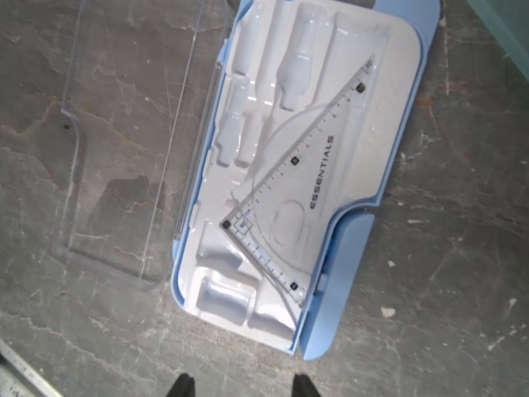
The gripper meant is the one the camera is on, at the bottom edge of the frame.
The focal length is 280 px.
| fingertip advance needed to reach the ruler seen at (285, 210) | 0.083 m |
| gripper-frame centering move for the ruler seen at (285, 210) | 0.020 m right, then 0.024 m up |
